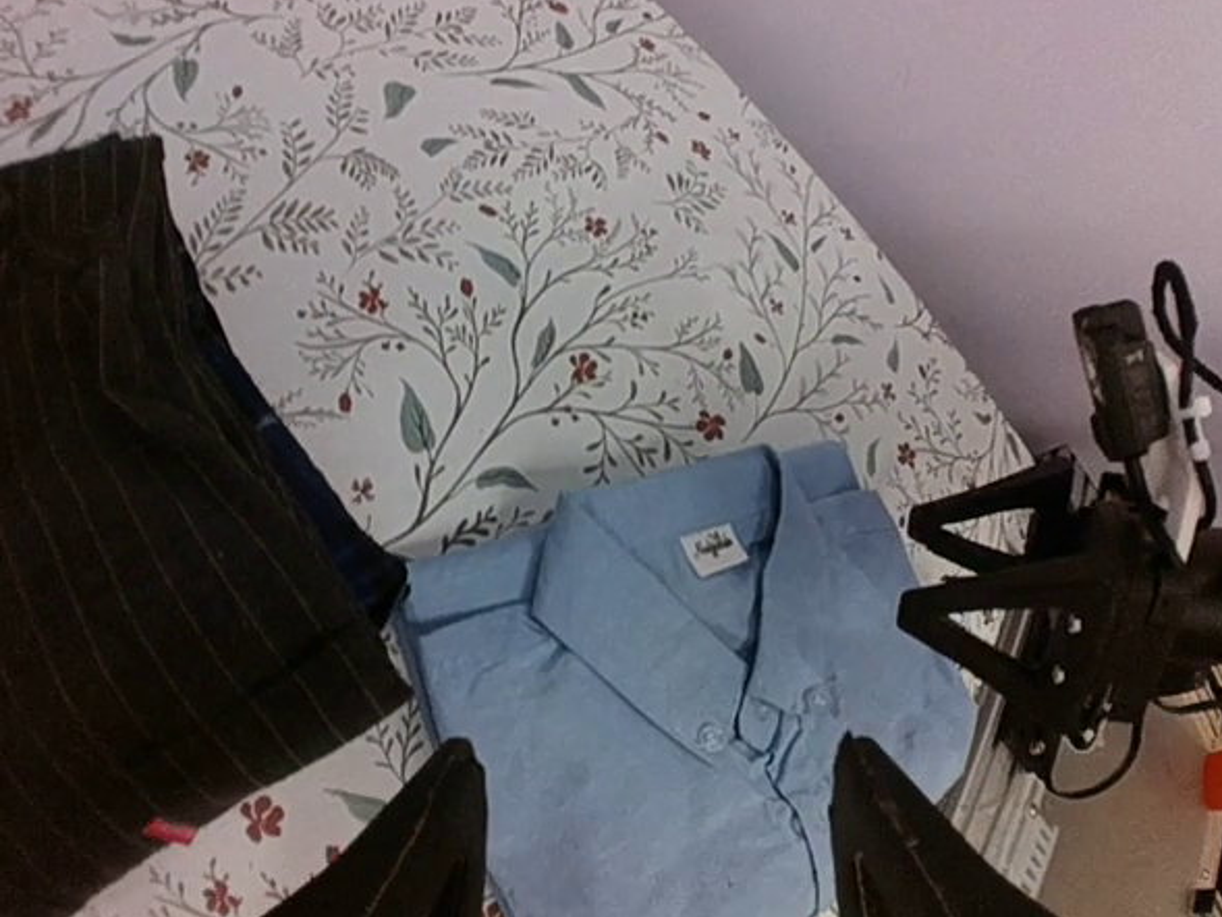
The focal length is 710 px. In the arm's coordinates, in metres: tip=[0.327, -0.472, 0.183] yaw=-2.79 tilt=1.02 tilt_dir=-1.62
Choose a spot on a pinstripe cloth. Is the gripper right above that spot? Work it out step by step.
Pinstripe cloth: pixel (233, 642)
Where the gripper would land: (399, 736)
Offset right in the image ≈ -0.062 m
Offset up in the image ≈ 0.019 m
Image right, in the arm's axes = (cos(yaw), sin(yaw)) = (cos(-2.79), sin(-2.79)) = (-0.939, -0.344)
Image up, in the arm's axes = (-sin(yaw), cos(yaw)) = (0.344, -0.939)
Move = offset right × image right + offset up × image up = -0.062 × (-0.939, -0.344) + 0.019 × (0.344, -0.939) = (0.065, 0.003) m
Goal = tip + move = (0.327, -0.472) + (0.065, 0.003) = (0.392, -0.469) m
Length of the move = √(0.065² + 0.003²) = 0.065 m
Lined up (within 0.02 m)? 0.065 ≥ 0.02, so no
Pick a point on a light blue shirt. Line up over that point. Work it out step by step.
Light blue shirt: pixel (656, 712)
Where the gripper would land: (399, 736)
Offset right in the image ≈ 0.092 m
Offset up in the image ≈ 0.014 m
Image right, in the arm's axes = (cos(yaw), sin(yaw)) = (cos(-2.79), sin(-2.79)) = (-0.939, -0.344)
Image up, in the arm's axes = (-sin(yaw), cos(yaw)) = (0.344, -0.939)
Move = offset right × image right + offset up × image up = 0.092 × (-0.939, -0.344) + 0.014 × (0.344, -0.939) = (-0.082, -0.045) m
Goal = tip + move = (0.327, -0.472) + (-0.082, -0.045) = (0.245, -0.517) m
Length of the move = √((-0.082)² + (-0.045)²) = 0.094 m
Lined up before the move (within 0.02 m)? 0.094 ≥ 0.02, so no
